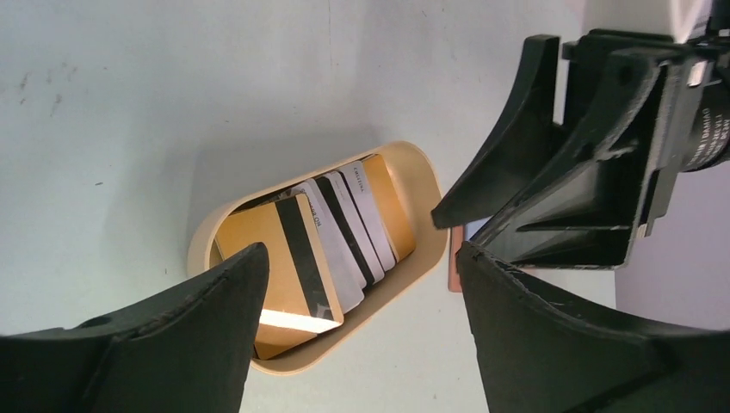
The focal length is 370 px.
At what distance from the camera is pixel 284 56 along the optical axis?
0.880 ft

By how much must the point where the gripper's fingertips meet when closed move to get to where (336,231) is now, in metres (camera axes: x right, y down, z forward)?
(-0.019, -0.002, 0.099)

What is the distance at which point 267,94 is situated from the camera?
25.6cm

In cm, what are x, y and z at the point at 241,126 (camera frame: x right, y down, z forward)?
(-8.2, -5.3, 24.1)

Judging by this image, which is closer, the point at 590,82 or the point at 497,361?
the point at 497,361

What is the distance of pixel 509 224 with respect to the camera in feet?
0.581

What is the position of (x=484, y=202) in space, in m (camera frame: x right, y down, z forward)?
(0.071, -0.003, 0.223)

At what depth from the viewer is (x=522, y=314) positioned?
0.091m

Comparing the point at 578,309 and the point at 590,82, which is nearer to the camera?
the point at 578,309

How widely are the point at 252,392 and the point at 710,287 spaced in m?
0.758

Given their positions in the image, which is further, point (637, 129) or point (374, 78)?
point (374, 78)

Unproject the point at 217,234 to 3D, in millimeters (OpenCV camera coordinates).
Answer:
(-81, 14, 199)

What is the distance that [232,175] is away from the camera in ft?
0.768

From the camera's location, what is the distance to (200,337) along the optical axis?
90 mm

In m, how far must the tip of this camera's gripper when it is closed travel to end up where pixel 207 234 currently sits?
0.087

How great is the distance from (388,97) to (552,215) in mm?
201

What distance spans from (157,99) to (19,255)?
0.101 meters

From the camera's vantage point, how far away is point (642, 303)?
2.236 ft

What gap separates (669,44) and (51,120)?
281mm

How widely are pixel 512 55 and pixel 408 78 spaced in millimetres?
238

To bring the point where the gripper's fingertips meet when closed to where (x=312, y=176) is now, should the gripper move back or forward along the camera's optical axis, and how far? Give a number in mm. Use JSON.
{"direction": "forward", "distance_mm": 81}

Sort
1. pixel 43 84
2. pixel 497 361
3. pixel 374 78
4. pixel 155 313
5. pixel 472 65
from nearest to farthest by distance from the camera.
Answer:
pixel 155 313, pixel 497 361, pixel 43 84, pixel 374 78, pixel 472 65

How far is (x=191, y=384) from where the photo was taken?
85mm

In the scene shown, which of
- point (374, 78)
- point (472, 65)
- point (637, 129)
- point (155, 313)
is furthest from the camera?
point (472, 65)

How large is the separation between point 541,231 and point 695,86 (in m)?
0.084

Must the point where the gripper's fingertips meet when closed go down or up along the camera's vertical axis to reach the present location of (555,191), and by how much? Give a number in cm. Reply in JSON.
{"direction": "up", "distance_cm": 2.5}

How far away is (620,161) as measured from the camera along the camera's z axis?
16.5 cm
